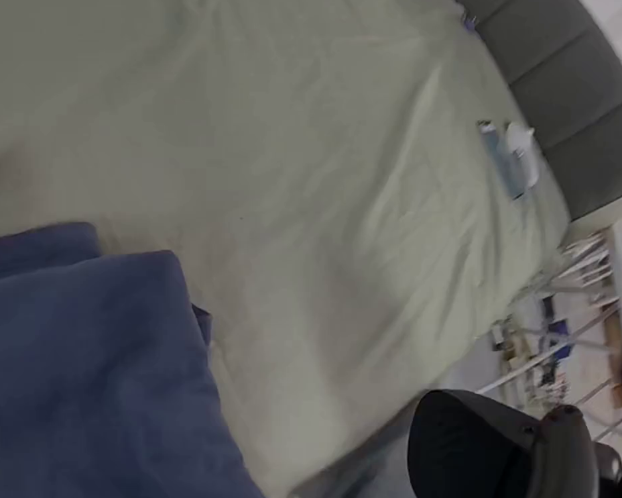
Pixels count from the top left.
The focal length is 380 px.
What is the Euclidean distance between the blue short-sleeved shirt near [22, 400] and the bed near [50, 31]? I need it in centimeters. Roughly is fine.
I'd say 23cm.
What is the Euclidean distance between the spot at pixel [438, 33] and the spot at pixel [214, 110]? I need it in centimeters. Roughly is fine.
I'd say 57cm.
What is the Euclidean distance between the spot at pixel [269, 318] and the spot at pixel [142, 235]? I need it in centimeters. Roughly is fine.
I'd say 9cm.
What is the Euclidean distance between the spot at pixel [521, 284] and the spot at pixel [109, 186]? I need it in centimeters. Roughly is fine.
I'd say 55cm.
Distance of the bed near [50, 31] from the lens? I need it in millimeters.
179mm from the camera.
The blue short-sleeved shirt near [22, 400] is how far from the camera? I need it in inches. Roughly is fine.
Maybe 4in.
